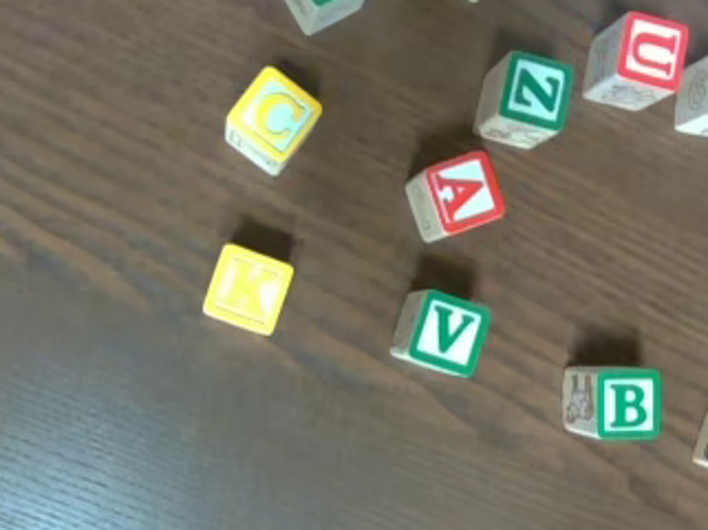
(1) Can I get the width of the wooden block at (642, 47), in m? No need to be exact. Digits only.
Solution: 0.04
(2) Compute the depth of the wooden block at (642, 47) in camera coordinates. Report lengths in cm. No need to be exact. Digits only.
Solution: 31
